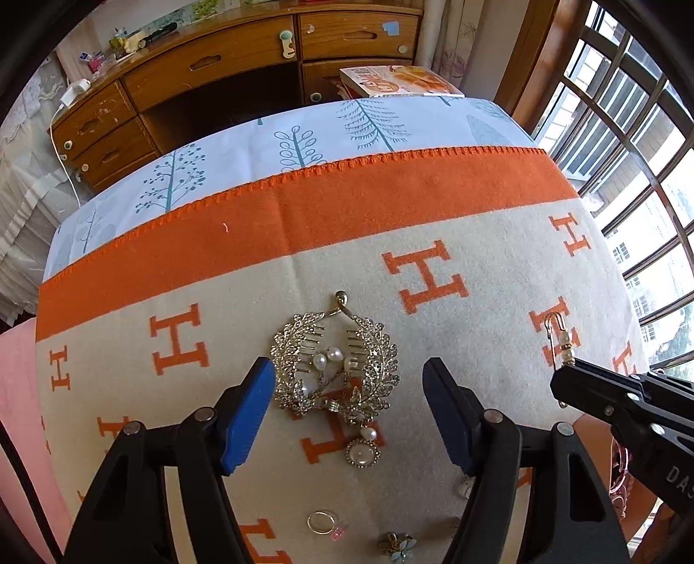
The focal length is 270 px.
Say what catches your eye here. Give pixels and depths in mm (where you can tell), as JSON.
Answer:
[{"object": "pearl pendant", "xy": [363, 451], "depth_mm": 131}, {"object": "pink stone", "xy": [323, 523], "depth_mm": 114}, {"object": "wooden desk", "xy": [226, 73]}]

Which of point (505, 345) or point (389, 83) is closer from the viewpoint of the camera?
point (505, 345)

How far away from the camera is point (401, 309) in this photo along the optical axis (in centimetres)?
16.0

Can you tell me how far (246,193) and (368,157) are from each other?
10.5cm

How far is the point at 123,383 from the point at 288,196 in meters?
0.193

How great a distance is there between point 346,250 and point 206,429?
0.445 ft

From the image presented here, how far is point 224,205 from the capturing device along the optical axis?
188 mm

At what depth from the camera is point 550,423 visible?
13.1cm

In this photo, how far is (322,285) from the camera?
0.543 feet

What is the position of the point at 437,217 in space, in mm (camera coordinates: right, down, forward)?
(68, -57, 184)

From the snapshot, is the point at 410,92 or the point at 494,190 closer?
the point at 494,190

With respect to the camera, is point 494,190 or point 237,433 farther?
point 494,190

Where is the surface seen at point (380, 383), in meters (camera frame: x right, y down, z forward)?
(0.019, 0.049, 0.141)

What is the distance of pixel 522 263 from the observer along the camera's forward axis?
17.3 cm

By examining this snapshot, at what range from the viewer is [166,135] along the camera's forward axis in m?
0.609

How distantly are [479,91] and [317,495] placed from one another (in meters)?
0.926

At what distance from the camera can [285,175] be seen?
19.6 cm

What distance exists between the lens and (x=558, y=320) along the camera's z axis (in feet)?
0.516
